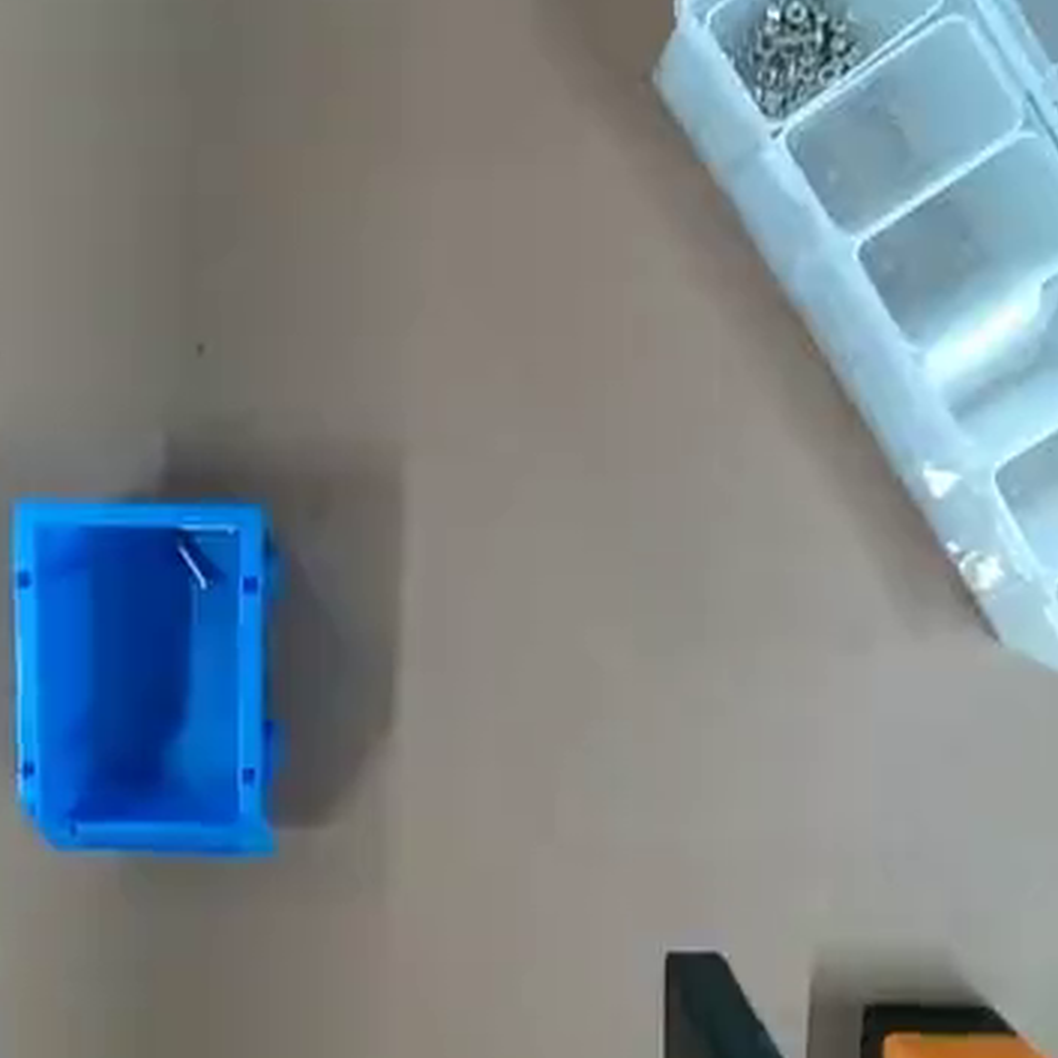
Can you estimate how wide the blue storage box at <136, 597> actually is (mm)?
114 millimetres or so.
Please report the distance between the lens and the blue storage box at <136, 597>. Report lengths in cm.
Depth: 59.8 centimetres.
